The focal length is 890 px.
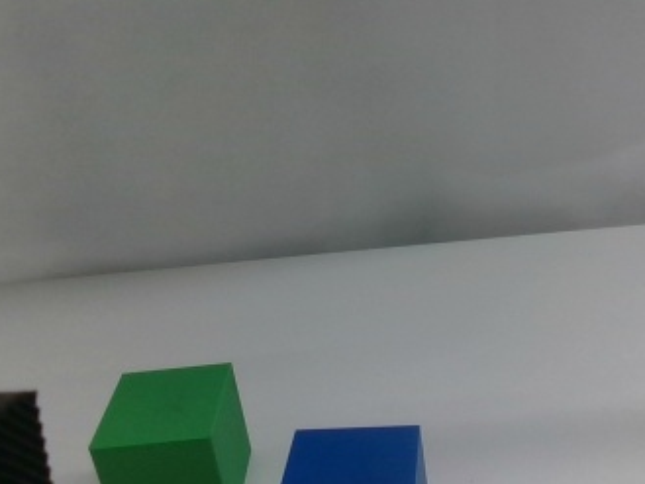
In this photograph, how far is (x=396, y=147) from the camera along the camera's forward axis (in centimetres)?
57.2

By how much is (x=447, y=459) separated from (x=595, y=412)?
0.075 m

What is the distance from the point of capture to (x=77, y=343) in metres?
0.544

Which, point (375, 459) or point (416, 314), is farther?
point (416, 314)

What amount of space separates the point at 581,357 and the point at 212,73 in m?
0.277

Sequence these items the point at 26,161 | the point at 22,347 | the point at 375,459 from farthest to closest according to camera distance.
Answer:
the point at 26,161 > the point at 22,347 > the point at 375,459

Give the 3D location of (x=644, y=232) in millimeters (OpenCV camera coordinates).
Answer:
(204, -6, 552)

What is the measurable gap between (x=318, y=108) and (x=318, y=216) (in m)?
0.077

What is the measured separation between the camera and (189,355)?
0.512 metres

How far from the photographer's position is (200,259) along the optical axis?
2.014 ft

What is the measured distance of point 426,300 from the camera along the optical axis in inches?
20.51

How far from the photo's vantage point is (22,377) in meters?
0.520

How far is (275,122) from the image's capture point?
56.4 centimetres

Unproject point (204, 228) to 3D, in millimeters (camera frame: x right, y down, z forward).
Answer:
(-79, -9, 603)

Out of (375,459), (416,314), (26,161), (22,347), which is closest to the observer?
(375,459)

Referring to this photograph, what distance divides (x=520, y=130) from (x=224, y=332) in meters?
0.227

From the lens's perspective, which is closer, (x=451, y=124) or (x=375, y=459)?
(x=375, y=459)

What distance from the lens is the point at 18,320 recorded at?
57.7 centimetres

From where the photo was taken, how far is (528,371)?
0.447 metres

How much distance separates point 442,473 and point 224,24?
0.293 metres

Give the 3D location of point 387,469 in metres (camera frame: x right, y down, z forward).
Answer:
(0.024, 0.083, 0.328)

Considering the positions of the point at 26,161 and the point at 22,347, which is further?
the point at 26,161
